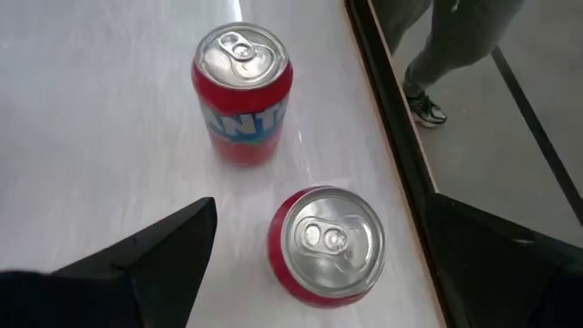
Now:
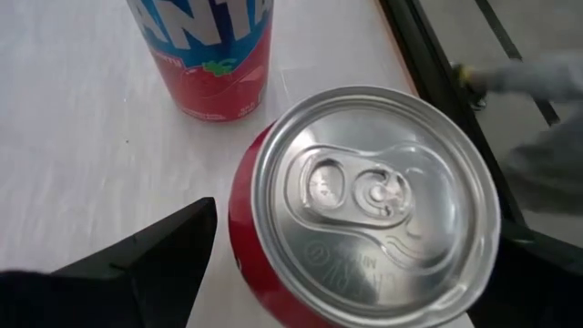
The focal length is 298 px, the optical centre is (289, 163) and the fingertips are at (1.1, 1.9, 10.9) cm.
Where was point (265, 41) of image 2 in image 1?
[280, 124]
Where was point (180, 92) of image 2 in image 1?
[223, 150]
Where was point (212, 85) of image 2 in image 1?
[246, 149]
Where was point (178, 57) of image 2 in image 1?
[227, 137]
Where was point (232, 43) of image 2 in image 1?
[262, 132]
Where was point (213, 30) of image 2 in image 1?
[252, 128]
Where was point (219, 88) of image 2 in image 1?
[250, 151]
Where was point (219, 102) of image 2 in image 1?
[248, 157]
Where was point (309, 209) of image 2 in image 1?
[304, 248]
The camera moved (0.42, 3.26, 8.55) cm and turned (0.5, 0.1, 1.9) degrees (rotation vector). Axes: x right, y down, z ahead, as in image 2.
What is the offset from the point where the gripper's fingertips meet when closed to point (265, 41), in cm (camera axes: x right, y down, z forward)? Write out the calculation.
Match in image 1: (280, 124)
Lens distortion: small
With the camera's turn undone = (280, 124) rotated by (-0.5, -0.1, -1.9) degrees = (278, 127)
Disparity in y = 127 − 41 = 86 px
Pixels from centre = 127 − 163 = -36 px
Depth = (focal length × move down − pixels from centre × move ahead) ÷ disparity = (298 × 3.26 − (-36) × 8.55) ÷ 86 = (971.48 − (-307.8)) ÷ 86 = 1279.28 ÷ 86 = 14.9 cm
Right of the camera = (x − centre x) × depth ÷ focal length = (265 − 289) × 14.9 ÷ 298 = -1.2 cm
Down from the camera = (y − centre y) × depth ÷ focal length = (41 − 163) × 14.9 ÷ 298 = -6.1 cm
From the fingertips = (right, down, depth) − fingertips = (-1.2, -6.1, 14.9) − (1.1, 1.9, 10.9) = (-2.3, -8.0, 4.0) cm
Is that point where the fingertips would close? no
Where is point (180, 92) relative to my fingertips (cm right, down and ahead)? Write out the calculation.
Match in image 1: (223, 150)
Lens distortion: small
With the camera's turn undone = (223, 150) rotated by (-0.5, -0.1, -1.9) degrees = (222, 155)
Disparity in y = 155 − 92 = 63 px
Pixels from centre = 155 − 163 = -8 px
Depth = (focal length × move down − pixels from centre × move ahead) ÷ disparity = (298 × 3.26 − (-8) × 8.55) ÷ 63 = (971.48 − (-68.4)) ÷ 63 = 1039.88 ÷ 63 = 16.5 cm
Right of the camera = (x − centre x) × depth ÷ focal length = (180 − 289) × 16.5 ÷ 298 = -6.0 cm
Down from the camera = (y − centre y) × depth ÷ focal length = (92 − 163) × 16.5 ÷ 298 = -3.9 cm
From the fingertips = (right, down, depth) − fingertips = (-6.0, -3.9, 16.5) − (1.1, 1.9, 10.9) = (-7.1, -5.8, 5.6) cm
Is that point where the fingertips would close? no
